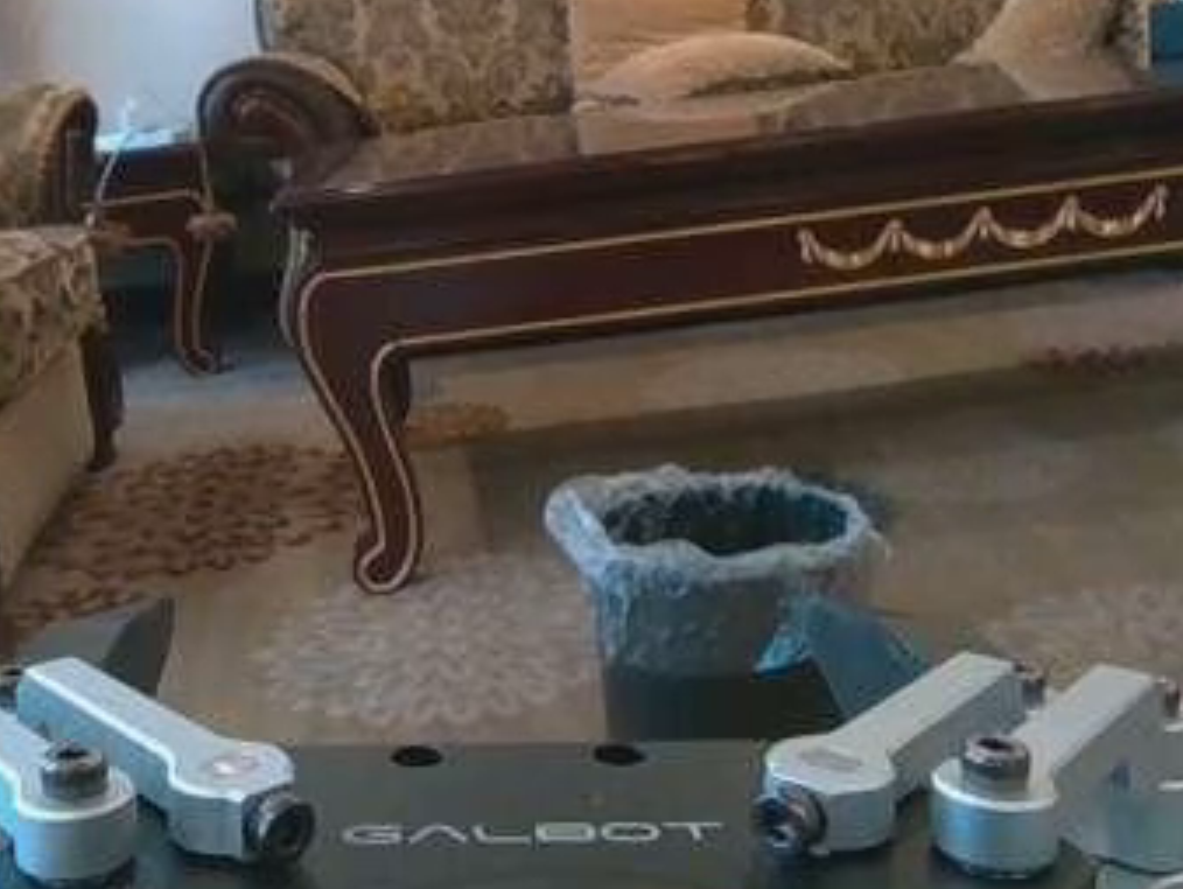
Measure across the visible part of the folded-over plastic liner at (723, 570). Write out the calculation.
Physical size ≈ 21.4 cm
Edges: (582, 570), (869, 570)
Apparent size = 869 - 582 = 287 px
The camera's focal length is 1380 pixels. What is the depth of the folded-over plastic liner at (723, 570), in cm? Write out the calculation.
Distance from the camera = focal length * physical size / apparent size = 1380 * 21.4 / 287 = 102.9 cm
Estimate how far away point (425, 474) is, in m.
2.171
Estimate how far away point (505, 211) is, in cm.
164.3
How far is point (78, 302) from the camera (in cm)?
201.7
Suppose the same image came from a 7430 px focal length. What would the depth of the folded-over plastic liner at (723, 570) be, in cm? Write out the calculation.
Distance from the camera = focal length * physical size / apparent size = 7430 * 21.4 / 287 = 554.0 cm
